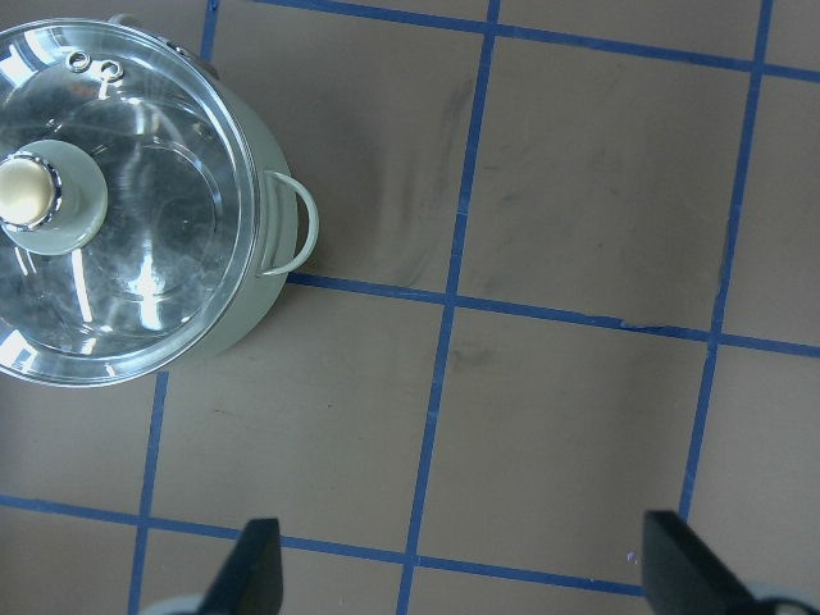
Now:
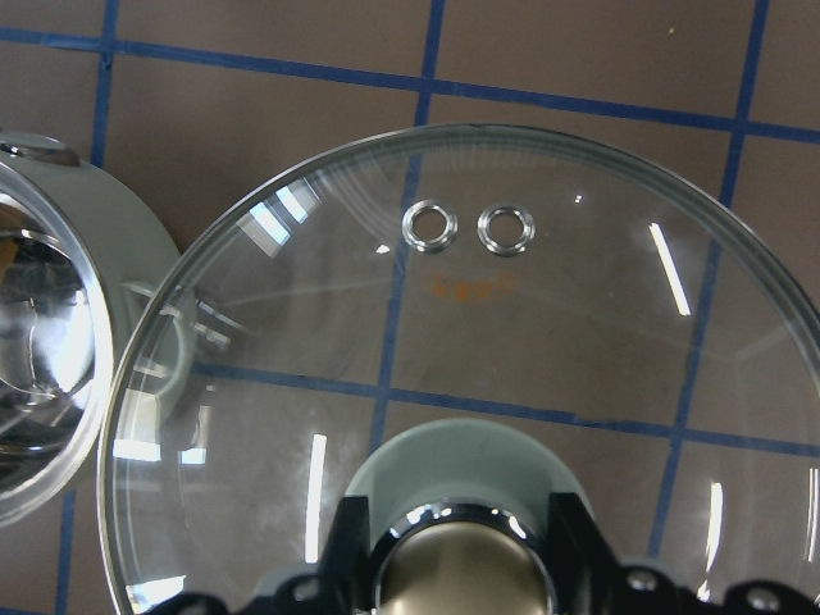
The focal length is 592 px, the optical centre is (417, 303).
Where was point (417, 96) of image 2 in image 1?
[482, 38]
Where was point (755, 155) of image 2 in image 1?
[771, 92]
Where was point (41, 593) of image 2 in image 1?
[125, 491]
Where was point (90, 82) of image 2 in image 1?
[198, 22]
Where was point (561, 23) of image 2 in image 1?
out of view
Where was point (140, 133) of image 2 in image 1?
[240, 67]
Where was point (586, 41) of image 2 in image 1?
out of view
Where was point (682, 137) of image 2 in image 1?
[709, 76]
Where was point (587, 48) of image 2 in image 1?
out of view
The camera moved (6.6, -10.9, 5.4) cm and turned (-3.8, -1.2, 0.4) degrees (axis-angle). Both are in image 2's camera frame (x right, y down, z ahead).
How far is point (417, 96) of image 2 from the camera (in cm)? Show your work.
In image 1: (482, 38)
Lens distortion: small
Without the rotation = (482, 38) rotated by (3.8, 1.2, -0.4) degrees = (495, -12)
Shift in y = -12 - 96 = -108 px
Pixels from centre = -12 - 303 = -315 px
Depth = (focal length * move down - pixels from centre * move ahead) / shift = (592 * (-10.9) - (-315) * 5.4) / (-108) = (-6452.8 - (-1701)) / (-108) = -4751.8 / (-108) = 44.0 cm
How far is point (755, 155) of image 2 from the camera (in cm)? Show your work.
In image 1: (771, 92)
Lens distortion: small
Without the rotation = (771, 92) rotated by (3.8, 1.2, -0.4) degrees = (796, 41)
Shift in y = 41 - 155 = -114 px
Pixels from centre = 41 - 303 = -262 px
Depth = (focal length * move down - pixels from centre * move ahead) / shift = (592 * (-10.9) - (-262) * 5.4) / (-114) = (-6452.8 - (-1414.8)) / (-114) = -5038 / (-114) = 44.2 cm
